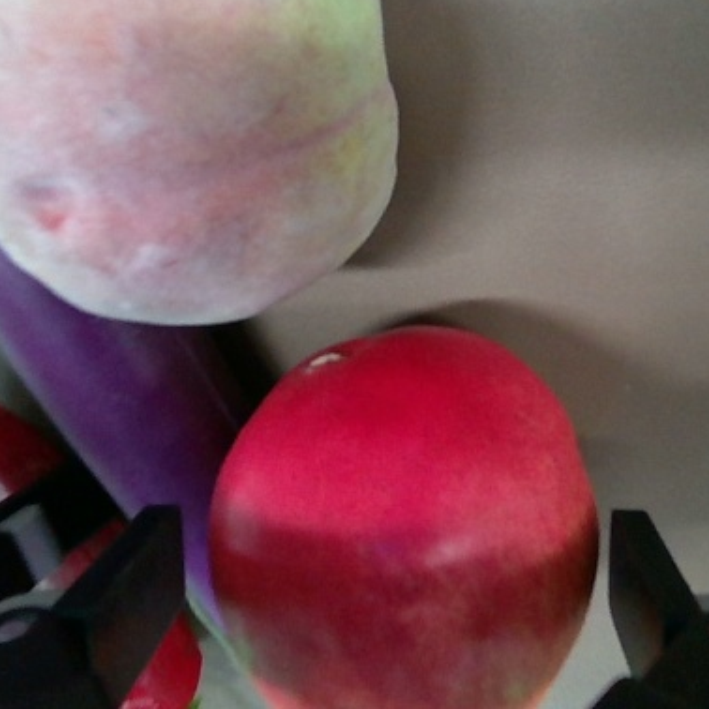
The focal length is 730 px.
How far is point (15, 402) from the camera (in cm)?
21.6
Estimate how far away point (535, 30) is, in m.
0.140
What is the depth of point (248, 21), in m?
0.096
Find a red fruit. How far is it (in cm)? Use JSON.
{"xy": [402, 541], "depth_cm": 11.6}
